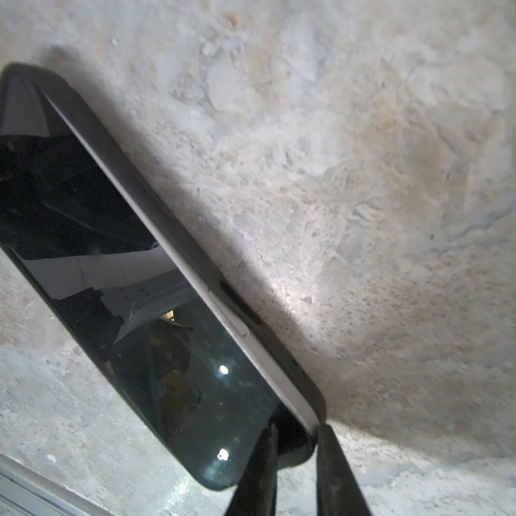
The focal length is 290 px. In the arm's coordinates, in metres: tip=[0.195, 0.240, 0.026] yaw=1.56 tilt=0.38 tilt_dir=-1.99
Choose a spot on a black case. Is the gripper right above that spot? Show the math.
Black case: pixel (136, 179)
Going straight down, the gripper lands at: (289, 439)
Offset right in the image ≈ -0.055 m
Offset up in the image ≈ 0.077 m
Image right, in the arm's axes = (cos(yaw), sin(yaw)) = (cos(1.56), sin(1.56)) = (0.011, 1.000)
Image up, in the arm's axes = (-sin(yaw), cos(yaw)) = (-1.000, 0.011)
Move = offset right × image right + offset up × image up = -0.055 × (0.011, 1.000) + 0.077 × (-1.000, 0.011) = (-0.078, -0.054) m
Goal = tip + move = (0.195, 0.240) + (-0.078, -0.054) = (0.117, 0.186) m
Distance to move = √((-0.078)² + (-0.054)²) = 0.095 m
Lined up (within 0.02 m)? 0.095 ≥ 0.02, so no
